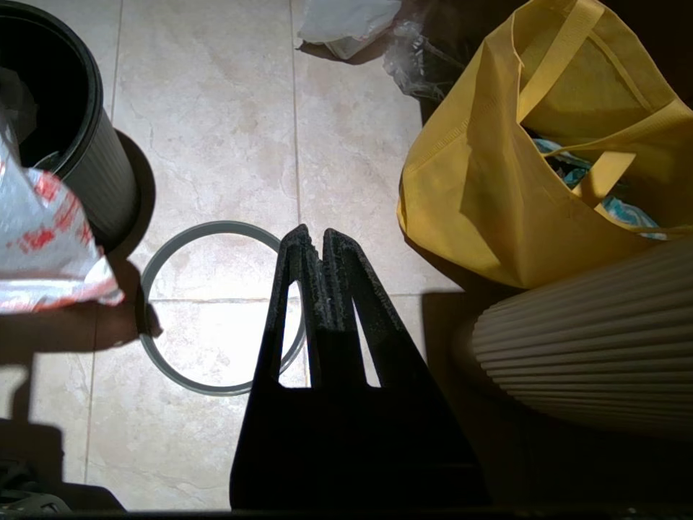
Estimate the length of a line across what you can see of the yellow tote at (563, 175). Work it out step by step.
True size ≈ 28.1 cm
Edges: (469, 268), (663, 79)
Apparent size = √((663 - 469)² + (268 - 79)²) = 271 px
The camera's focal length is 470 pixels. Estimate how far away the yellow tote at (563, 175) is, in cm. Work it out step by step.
Distance = focal length · true size / apparent size = 470 · 28.1 / 271 = 48.7 cm
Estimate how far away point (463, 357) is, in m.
0.632
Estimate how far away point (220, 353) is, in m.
0.672
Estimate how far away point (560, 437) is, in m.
0.654
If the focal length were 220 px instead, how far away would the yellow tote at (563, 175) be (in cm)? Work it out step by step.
Distance = focal length · true size / apparent size = 220 · 28.1 / 271 = 22.8 cm
